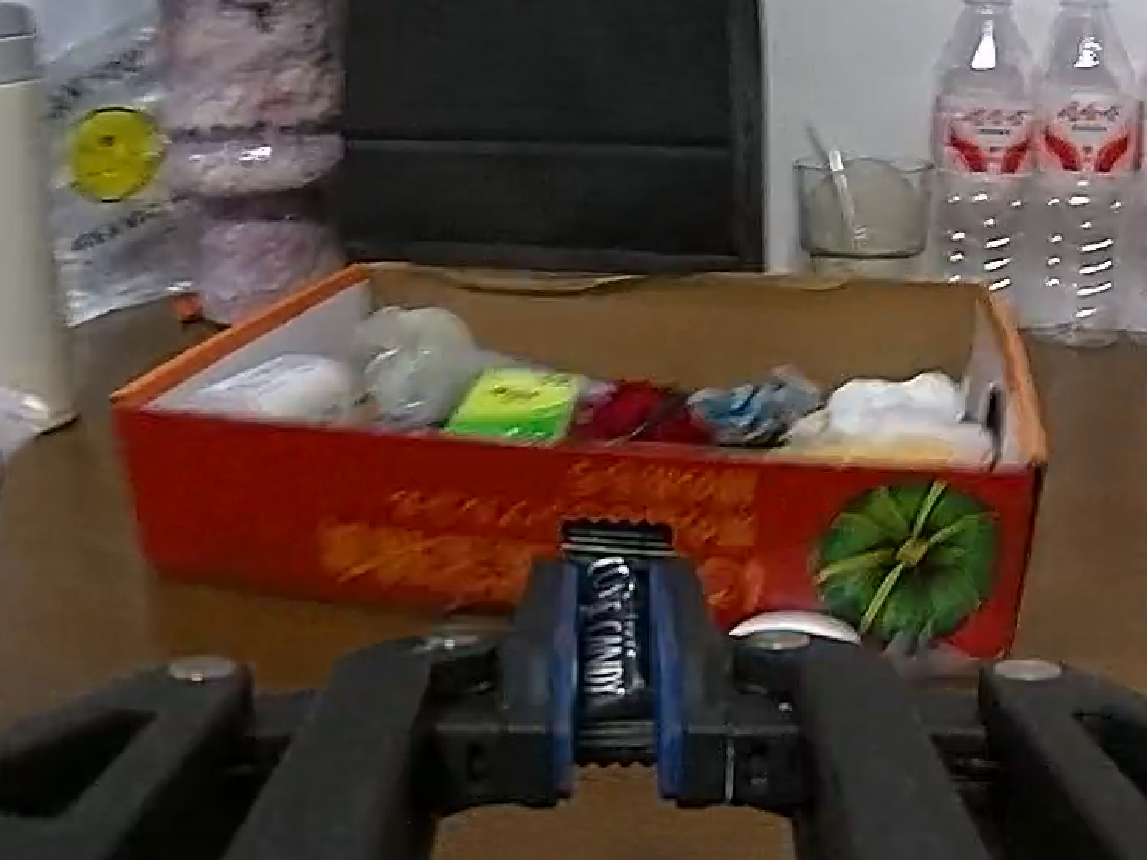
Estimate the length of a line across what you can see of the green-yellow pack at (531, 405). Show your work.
True size ≈ 5.2 cm
Opposite edges: (463, 396), (573, 412)
Apparent size = √((573 - 463)² + (412 - 396)²) = 111 px
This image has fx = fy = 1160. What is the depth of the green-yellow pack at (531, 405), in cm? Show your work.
Depth = focal length · true size / apparent size = 1160 · 5.2 / 111 = 54.3 cm
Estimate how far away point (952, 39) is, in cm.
69.4
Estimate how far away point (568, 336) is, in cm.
59.1
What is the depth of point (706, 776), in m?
0.090
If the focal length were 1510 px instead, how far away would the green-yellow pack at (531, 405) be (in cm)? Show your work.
Depth = focal length · true size / apparent size = 1510 · 5.2 / 111 = 70.7 cm
